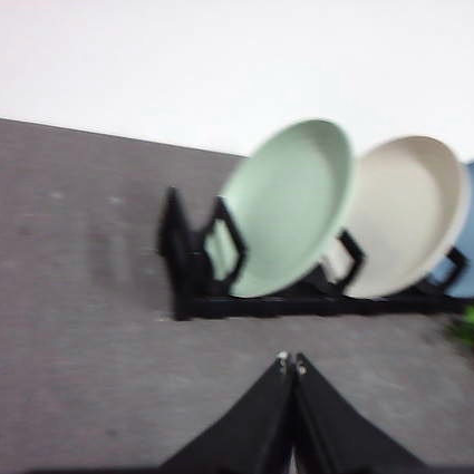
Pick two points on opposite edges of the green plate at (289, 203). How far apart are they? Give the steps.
True size ≈ 18.8 cm
Opposite edges: (228, 284), (338, 128)
Apparent size = √((338 - 228)² + (284 - 128)²) = 191 px
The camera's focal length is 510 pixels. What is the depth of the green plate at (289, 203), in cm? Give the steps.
Depth = focal length × true size / apparent size = 510 × 18.8 / 191 = 50.2 cm
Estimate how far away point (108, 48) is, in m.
0.692
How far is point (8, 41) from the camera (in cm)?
64.8
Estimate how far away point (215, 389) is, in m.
0.417
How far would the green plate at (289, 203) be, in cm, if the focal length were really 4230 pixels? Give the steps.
Depth = focal length × true size / apparent size = 4230 × 18.8 / 191 = 416.4 cm
